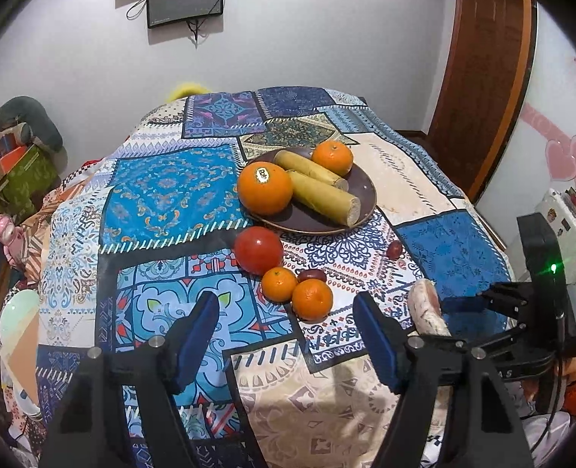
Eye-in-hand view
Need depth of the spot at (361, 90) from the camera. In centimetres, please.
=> About 143.2 cm.
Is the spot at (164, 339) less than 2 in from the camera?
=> No
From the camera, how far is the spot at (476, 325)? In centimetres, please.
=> About 19.1 cm.
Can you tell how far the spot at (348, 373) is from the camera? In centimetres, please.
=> Somewhere near 16.3 cm.
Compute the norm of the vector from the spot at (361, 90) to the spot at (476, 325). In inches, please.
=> About 68.3 in apart.
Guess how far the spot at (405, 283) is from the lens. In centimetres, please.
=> Close to 23.5 cm.
